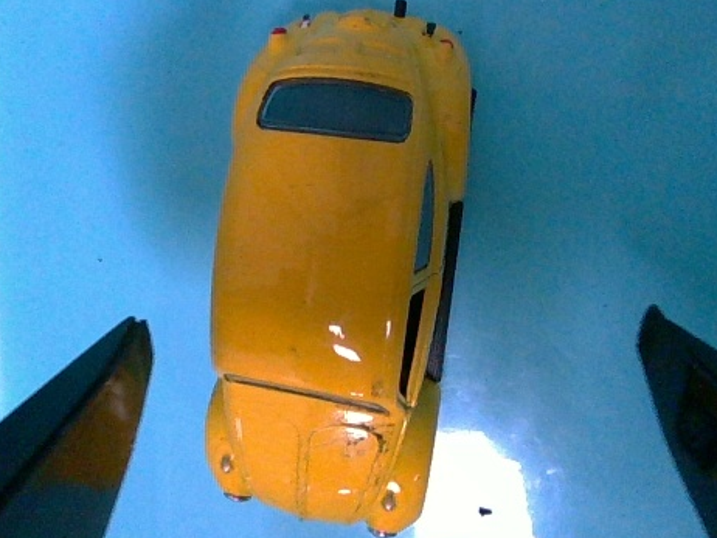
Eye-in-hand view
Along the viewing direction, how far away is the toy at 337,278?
Around 93 mm.
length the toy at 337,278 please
Around 91 mm.
